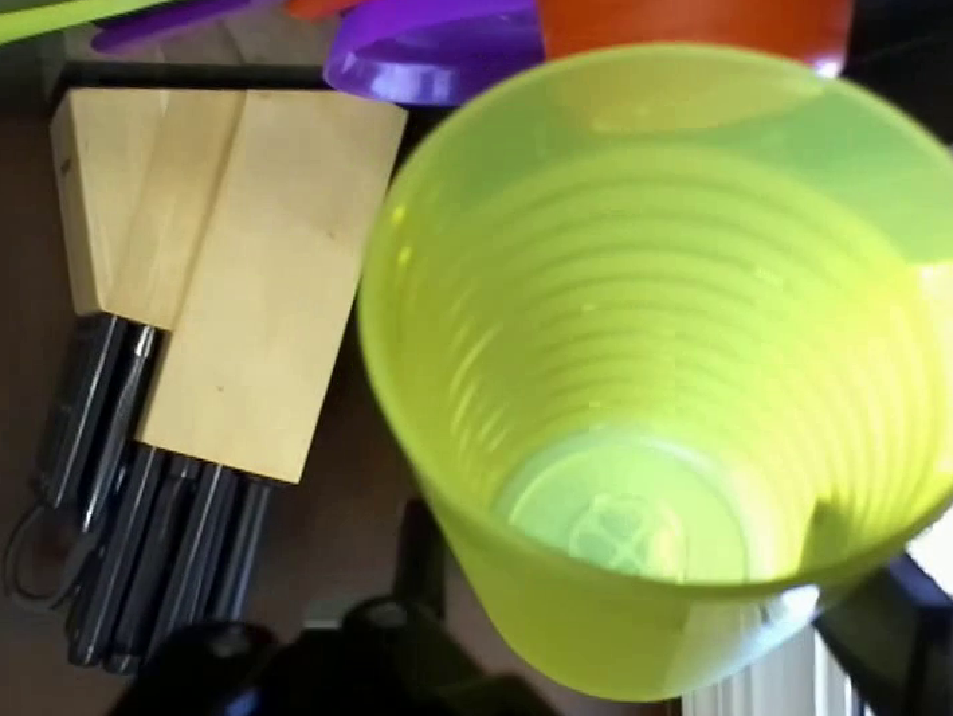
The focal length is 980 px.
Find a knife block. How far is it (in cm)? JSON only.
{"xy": [220, 182], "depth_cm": 52.9}
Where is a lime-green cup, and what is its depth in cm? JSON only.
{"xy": [691, 296], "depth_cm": 16.4}
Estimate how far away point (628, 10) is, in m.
0.190
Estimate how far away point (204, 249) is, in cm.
52.8
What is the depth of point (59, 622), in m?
0.627
